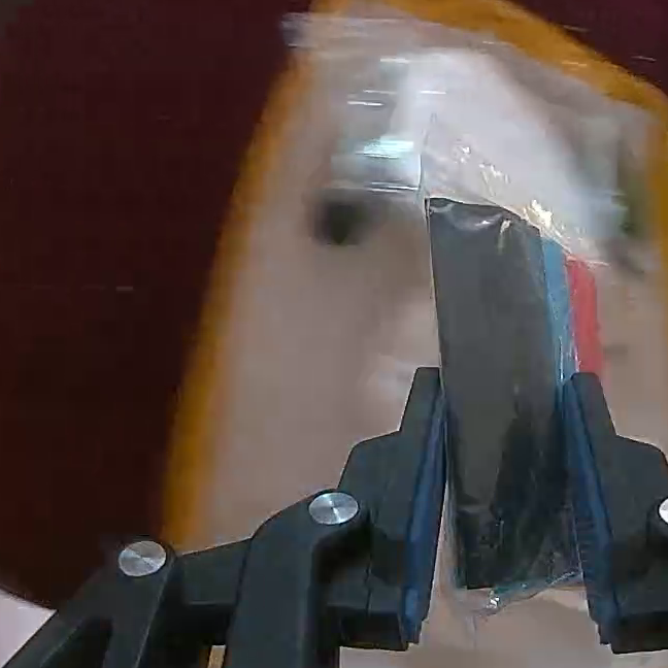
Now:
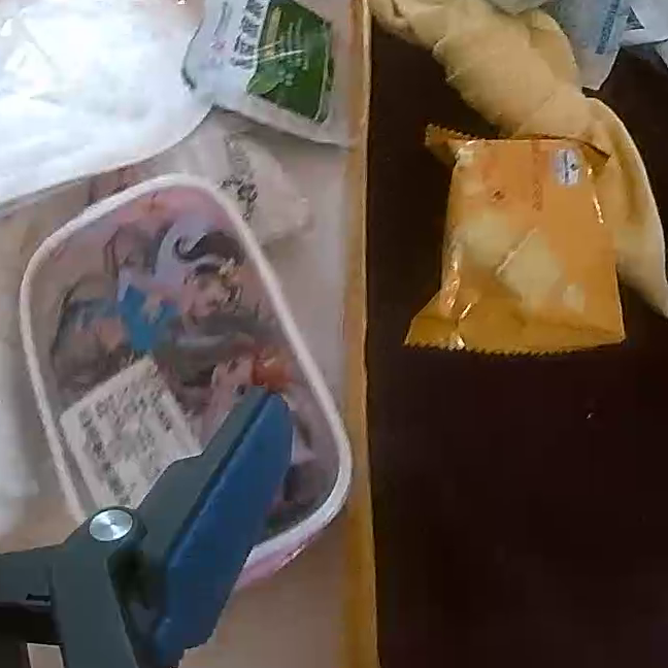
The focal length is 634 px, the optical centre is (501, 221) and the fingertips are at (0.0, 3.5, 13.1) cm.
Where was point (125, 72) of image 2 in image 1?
[548, 185]
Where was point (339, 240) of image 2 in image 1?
[663, 355]
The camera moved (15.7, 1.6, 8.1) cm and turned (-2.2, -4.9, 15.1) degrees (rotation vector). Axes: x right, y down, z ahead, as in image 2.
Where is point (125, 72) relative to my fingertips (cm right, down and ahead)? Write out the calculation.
In image 1: (548, 185)
Lens distortion: too large to triangulate
Estimated depth ~ 17.4 cm
Right of the camera ~ -12.1 cm
Down from the camera ~ -4.8 cm
Offset = (right, down, depth) - fingertips = (-12.1, -4.8, 17.4) - (0.0, 3.5, 13.1) = (-12.1, -8.3, 4.3) cm
Between the fingers? no
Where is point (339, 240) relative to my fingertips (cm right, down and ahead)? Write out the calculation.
In image 1: (663, 355)
Lens distortion: small
Corrected for the turn = (663, 355) rotated by (2.2, 4.9, -15.1) degrees = (748, 279)
Shift in x = 748 - 339 = 409 px
Pixels from centre = 748 - 501 = 247 px
Depth = (focal length * move right - pixels from centre * move ahead) / shift = (634 * 15.7 - 247 * 8.1) / 409 = (9953.8 - 2000.7) / 409 = 7953.1 / 409 = 19.4 cm
Right of the camera = (x - centre x) * depth / focal length = (339 - 501) * 19.4 / 634 = -5.0 cm
Down from the camera = (y - centre y) * depth / focal length = (240 - 221) * 19.4 / 634 = 0.6 cm
Offset = (right, down, depth) - fingertips = (-5.0, 0.6, 19.4) - (0.0, 3.5, 13.1) = (-5.0, -2.9, 6.3) cm
Between the fingers? no
